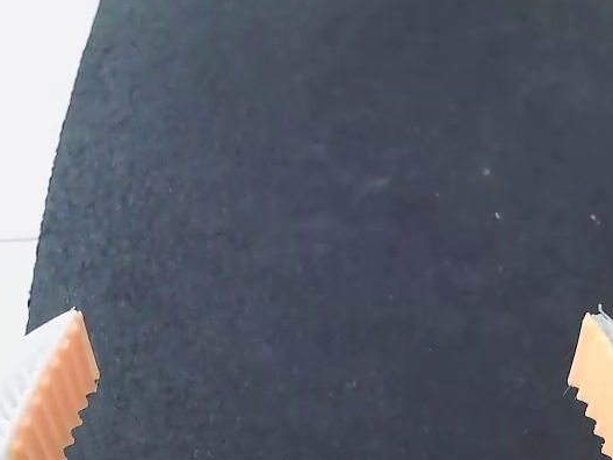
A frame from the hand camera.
What's the distance to point <535, 62> from the camera position? Answer in a sentence.
The range from the camera to point <535, 62> is 432 millimetres.
Camera distance of point <196, 222>? Answer in a sentence.
In camera coordinates, point <196, 222> has a depth of 387 millimetres.
how far point <196, 222> from point <535, 62>
Answer in a sentence.
As the crow flies, point <196, 222> to point <535, 62> is 266 millimetres.
Give the depth of point <596, 83> relative to the camera. Answer in a sentence.
The distance from the camera to point <596, 83> is 422 millimetres.
